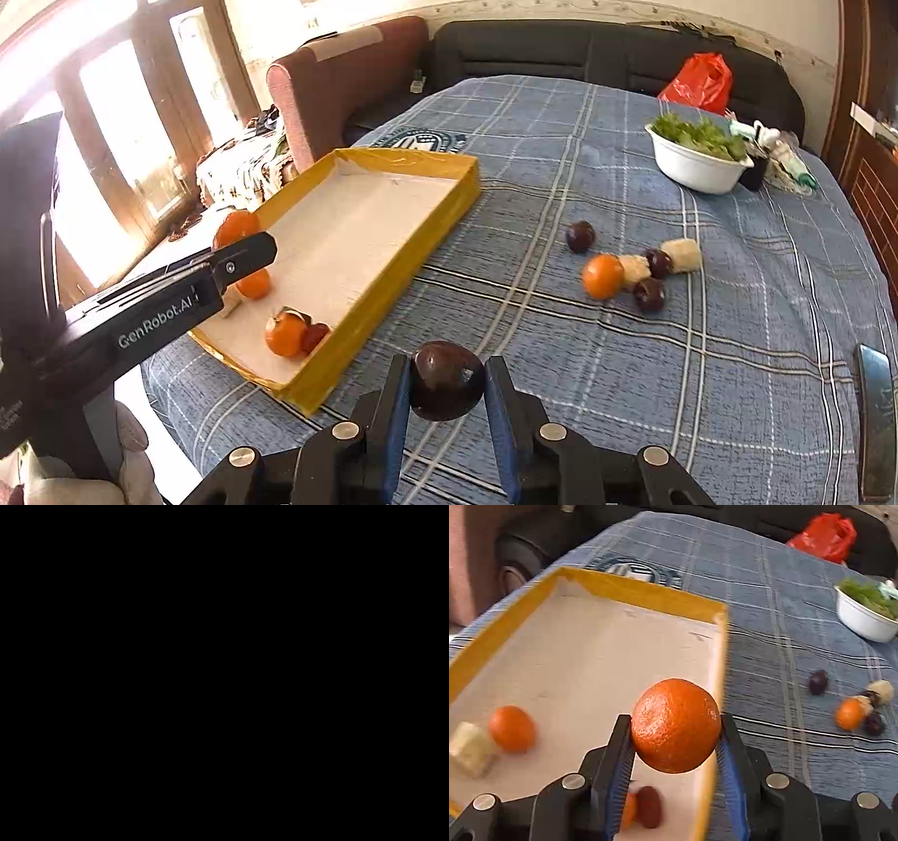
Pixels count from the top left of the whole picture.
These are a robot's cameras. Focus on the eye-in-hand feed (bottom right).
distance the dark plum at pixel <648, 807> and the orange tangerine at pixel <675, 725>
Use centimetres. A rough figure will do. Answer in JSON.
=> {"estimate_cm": 12}
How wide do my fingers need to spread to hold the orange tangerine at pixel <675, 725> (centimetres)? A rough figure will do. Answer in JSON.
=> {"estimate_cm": 3}
